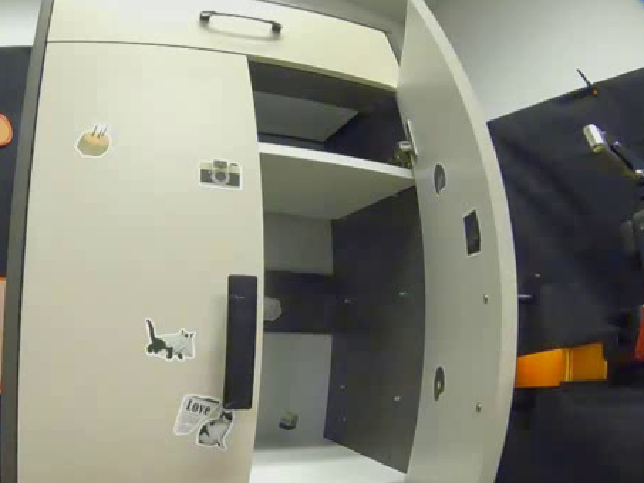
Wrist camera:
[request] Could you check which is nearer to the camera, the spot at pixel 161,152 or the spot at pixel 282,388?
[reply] The spot at pixel 161,152
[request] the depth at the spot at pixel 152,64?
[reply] 516 millimeters
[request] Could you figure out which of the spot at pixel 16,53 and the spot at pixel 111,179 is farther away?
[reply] The spot at pixel 16,53
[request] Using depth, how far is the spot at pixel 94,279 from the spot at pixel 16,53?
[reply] 894 millimeters
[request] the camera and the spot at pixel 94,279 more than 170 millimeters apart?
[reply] Yes
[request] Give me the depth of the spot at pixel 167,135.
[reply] 495 millimeters
